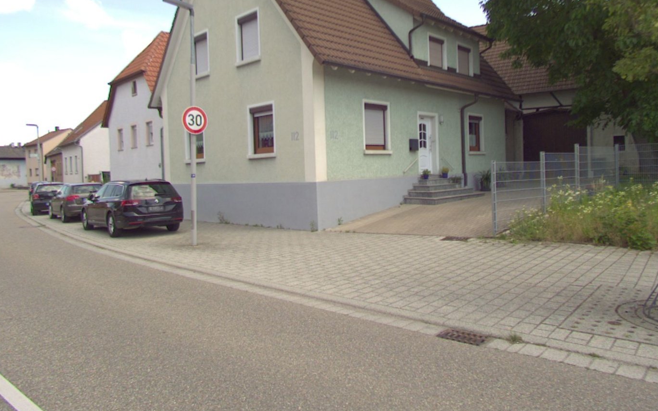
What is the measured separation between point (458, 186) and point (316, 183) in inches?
242

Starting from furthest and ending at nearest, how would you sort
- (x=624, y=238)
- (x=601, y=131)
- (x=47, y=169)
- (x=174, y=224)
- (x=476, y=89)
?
(x=47, y=169) → (x=601, y=131) → (x=476, y=89) → (x=174, y=224) → (x=624, y=238)

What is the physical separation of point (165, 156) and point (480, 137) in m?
12.2

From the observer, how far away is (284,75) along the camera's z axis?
42.5 ft

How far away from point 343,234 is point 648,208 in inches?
248

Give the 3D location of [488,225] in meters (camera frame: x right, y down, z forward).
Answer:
(3.64, 0.45, 11.06)

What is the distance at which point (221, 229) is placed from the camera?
44.9ft

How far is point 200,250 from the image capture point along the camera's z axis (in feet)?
33.0

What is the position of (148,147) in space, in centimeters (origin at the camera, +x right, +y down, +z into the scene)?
(-876, -275, 2314)

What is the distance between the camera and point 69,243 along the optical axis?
38.3 ft

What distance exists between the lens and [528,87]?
2812 centimetres

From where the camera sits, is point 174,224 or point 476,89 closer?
point 174,224

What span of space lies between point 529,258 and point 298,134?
6973 mm

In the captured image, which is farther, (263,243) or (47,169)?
(47,169)

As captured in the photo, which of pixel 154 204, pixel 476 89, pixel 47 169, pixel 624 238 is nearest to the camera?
pixel 624 238

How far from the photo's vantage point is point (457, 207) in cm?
1357

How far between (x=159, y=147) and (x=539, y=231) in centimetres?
1769

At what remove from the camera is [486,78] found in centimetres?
1897

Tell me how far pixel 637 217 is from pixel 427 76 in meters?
8.15

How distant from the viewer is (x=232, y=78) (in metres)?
14.6

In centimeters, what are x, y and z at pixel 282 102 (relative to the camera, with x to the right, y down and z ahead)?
(-127, -276, 1309)

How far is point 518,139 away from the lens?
95.1 ft

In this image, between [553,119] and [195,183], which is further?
[553,119]
